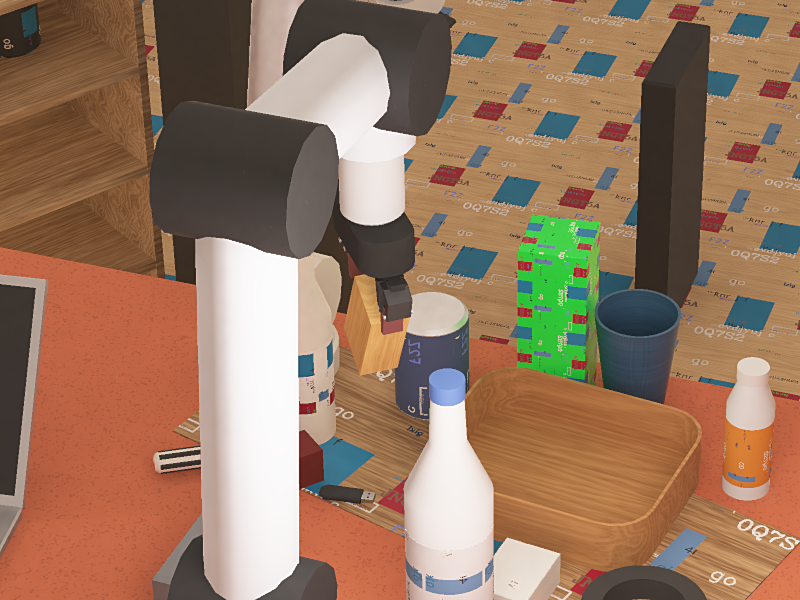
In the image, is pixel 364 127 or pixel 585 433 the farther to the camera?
pixel 585 433

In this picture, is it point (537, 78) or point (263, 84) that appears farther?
point (537, 78)

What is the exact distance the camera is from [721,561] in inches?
95.87

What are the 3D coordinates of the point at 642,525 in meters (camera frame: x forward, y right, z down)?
(2.406, 0.221, 0.205)

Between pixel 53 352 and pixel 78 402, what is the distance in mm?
94

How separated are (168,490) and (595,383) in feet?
1.475

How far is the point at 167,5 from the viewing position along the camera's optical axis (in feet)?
11.590

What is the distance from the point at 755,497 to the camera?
8.235 feet

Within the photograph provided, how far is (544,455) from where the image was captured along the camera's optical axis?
101.06 inches

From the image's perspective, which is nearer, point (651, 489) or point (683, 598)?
point (683, 598)

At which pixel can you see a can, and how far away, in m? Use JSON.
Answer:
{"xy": [431, 349], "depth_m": 2.567}

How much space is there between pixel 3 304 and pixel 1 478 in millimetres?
165

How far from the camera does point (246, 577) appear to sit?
2.084m

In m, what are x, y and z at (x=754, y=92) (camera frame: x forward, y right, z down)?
(4.929, 0.661, -0.387)

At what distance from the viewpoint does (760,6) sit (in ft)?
17.083

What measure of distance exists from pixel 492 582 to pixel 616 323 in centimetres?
43.5

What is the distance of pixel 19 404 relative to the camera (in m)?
2.507

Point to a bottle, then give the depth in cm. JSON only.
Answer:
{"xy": [448, 506], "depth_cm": 220.3}

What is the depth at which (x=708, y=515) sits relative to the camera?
249.1cm
